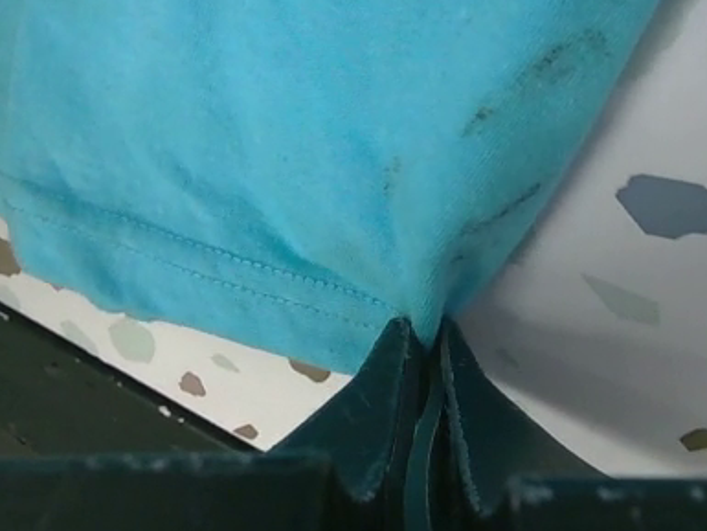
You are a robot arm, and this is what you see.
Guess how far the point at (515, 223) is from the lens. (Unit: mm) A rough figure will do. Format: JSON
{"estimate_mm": 121}
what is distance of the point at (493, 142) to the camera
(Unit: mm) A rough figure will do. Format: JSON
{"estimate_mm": 111}
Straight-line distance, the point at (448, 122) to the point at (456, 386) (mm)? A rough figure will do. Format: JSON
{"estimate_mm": 42}
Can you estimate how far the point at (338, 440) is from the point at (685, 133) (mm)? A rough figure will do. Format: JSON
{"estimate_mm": 67}
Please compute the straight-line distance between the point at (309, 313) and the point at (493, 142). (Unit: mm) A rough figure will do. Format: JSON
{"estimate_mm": 63}
